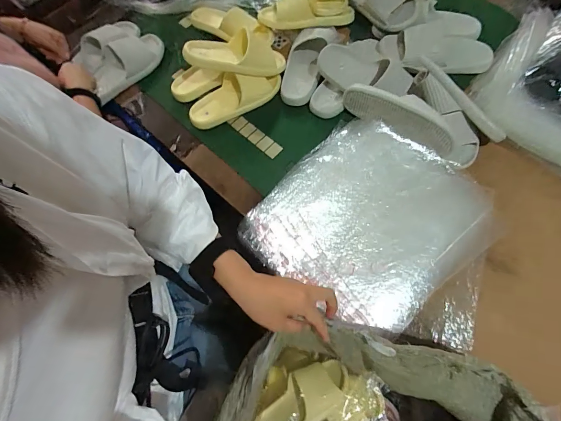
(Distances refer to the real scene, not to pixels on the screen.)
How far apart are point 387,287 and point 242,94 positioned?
594mm

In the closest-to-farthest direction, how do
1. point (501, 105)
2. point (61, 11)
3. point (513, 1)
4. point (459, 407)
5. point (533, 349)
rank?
point (459, 407)
point (533, 349)
point (501, 105)
point (61, 11)
point (513, 1)

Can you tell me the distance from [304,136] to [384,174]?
8.25 inches

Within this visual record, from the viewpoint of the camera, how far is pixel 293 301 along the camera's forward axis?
0.37m

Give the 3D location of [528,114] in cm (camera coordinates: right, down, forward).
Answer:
(56.4, -21.8, 69.8)

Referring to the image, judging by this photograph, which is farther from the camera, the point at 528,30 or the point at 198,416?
the point at 198,416

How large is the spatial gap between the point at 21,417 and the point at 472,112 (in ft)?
2.71

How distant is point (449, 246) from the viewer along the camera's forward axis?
2.033 feet

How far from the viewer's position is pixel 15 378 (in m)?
0.18

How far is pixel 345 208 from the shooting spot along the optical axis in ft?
2.15

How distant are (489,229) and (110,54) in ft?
3.31

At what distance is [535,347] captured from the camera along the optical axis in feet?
1.95

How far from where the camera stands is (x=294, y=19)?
800 mm

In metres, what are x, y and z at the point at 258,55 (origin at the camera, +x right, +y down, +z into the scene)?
(-0.053, -0.379, 0.754)

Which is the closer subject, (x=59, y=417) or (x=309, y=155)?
(x=59, y=417)

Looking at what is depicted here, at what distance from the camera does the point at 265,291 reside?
36.9 centimetres

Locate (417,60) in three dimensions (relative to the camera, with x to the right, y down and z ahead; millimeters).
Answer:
(324, -353, 725)

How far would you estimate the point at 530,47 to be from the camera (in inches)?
29.39

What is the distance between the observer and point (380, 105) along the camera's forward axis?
669mm

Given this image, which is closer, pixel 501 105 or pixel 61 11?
pixel 501 105

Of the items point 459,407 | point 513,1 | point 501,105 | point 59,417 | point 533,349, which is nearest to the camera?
point 59,417

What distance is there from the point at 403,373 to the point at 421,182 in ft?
1.28

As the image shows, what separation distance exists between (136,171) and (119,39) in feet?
2.26
